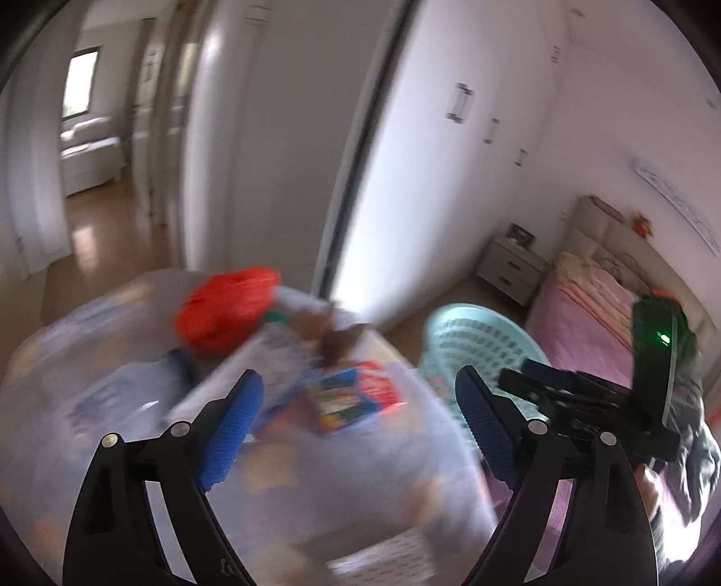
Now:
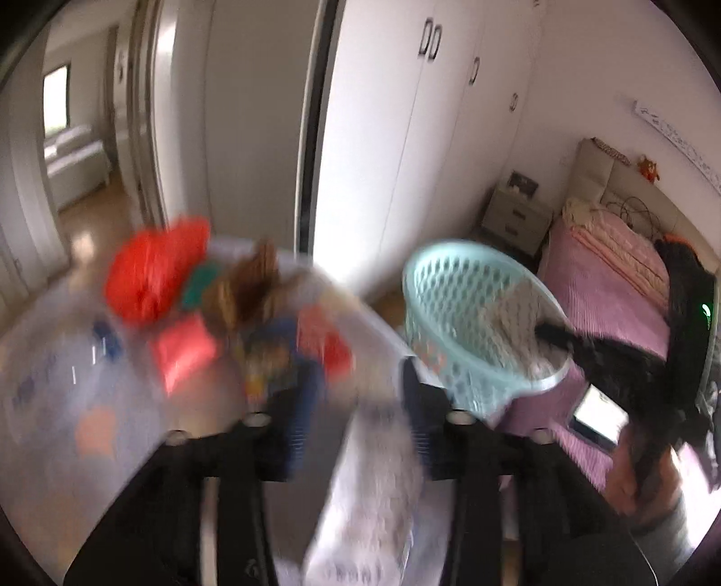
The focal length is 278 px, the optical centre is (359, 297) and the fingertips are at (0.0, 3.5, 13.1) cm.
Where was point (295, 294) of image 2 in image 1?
[354, 347]
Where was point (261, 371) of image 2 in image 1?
[333, 409]
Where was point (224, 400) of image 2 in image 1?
[300, 432]
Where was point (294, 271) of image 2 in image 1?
[350, 327]
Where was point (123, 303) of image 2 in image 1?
[198, 338]
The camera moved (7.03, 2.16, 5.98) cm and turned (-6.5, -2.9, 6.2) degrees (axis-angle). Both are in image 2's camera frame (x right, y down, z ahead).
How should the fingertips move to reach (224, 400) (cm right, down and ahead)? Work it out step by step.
Match in image 1: (300, 432)
Lens distortion: too large to triangulate
Depth by eye ≈ 17.8 cm
Right of the camera ≈ -10.0 cm
Down from the camera ≈ 7.6 cm
Offset = (right, down, depth) − fingertips = (-10.0, 7.6, 17.8) − (0.0, 3.5, 13.1) = (-10.0, 4.1, 4.7) cm
Between the fingers? no
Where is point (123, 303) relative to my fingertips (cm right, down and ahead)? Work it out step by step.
Match in image 1: (198, 338)
Lens distortion: too large to triangulate
Depth by eye ≈ 17.3 cm
Right of the camera ≈ -20.2 cm
Down from the camera ≈ 0.5 cm
Offset = (right, down, depth) − fingertips = (-20.2, 0.5, 17.3) − (0.0, 3.5, 13.1) = (-20.2, -3.0, 4.2) cm
Between the fingers? no
